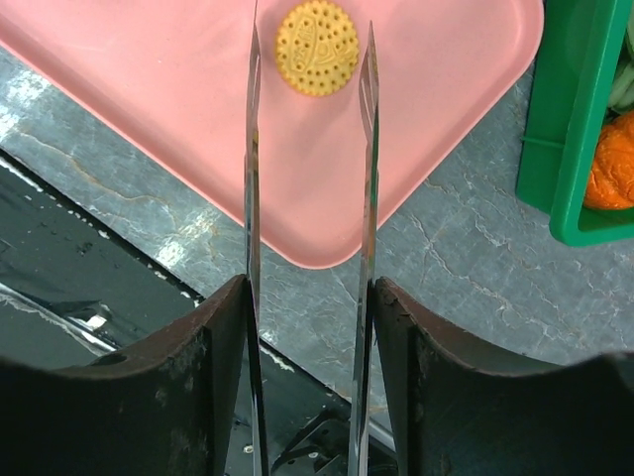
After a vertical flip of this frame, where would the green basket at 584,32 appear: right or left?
right

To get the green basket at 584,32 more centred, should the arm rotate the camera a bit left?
no

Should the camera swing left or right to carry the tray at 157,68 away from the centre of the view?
right

